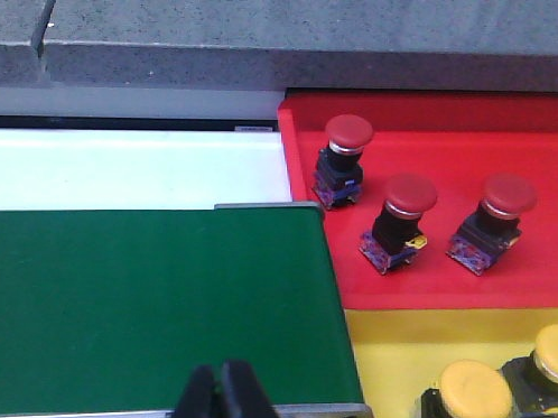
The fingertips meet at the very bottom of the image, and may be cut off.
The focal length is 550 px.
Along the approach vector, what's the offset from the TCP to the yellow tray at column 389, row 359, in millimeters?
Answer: Close to 247 mm.
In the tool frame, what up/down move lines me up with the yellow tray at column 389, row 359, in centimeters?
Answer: Move the gripper 13.6 cm down.
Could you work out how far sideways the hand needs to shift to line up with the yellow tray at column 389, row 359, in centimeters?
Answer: Close to 11.8 cm right.
